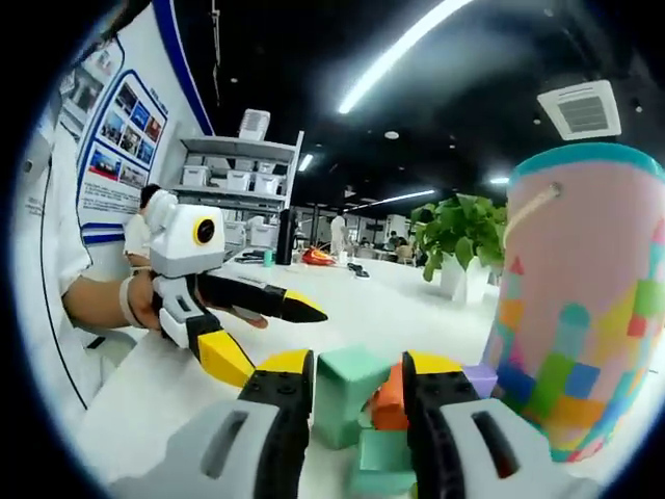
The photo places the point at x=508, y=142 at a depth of 2280 millimeters.
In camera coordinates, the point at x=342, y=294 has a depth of 490 millimeters.
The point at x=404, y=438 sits 77 millimeters from the camera.
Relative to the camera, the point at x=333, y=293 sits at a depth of 489 millimeters.
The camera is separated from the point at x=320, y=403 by 104 millimeters.
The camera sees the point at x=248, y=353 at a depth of 187 millimeters.
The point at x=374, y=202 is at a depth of 5632 millimeters.
